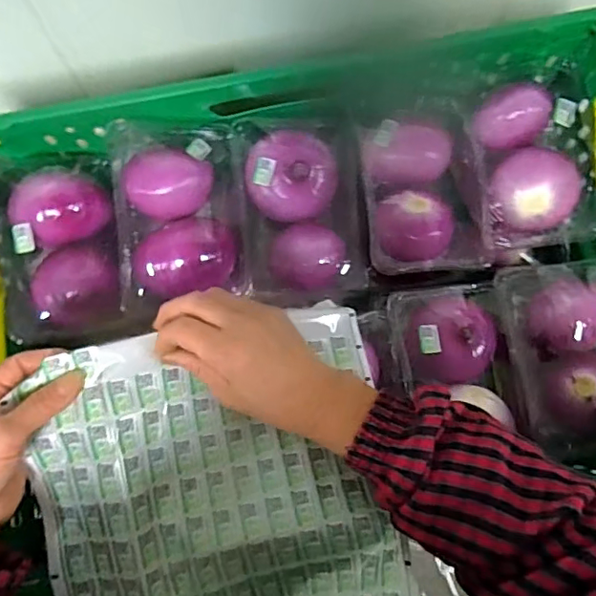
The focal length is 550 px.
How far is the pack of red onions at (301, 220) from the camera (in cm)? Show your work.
Endpoints: (290, 117), (306, 306)
True size: about 18.9 cm
Size in the image = sqrt((306 - 290)^2 + (306 - 117)^2) = 190 px
Distance from the camera = focal length * true size / size in the image = 550 * 18.9 / 190 = 54.7 cm
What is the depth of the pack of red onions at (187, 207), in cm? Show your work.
Endpoints: (127, 121), (143, 315)
True size: about 18.4 cm
Size in the image = sqrt((143 - 127)^2 + (315 - 121)^2) = 195 px
Distance from the camera = focal length * true size / size in the image = 550 * 18.4 / 195 = 51.9 cm
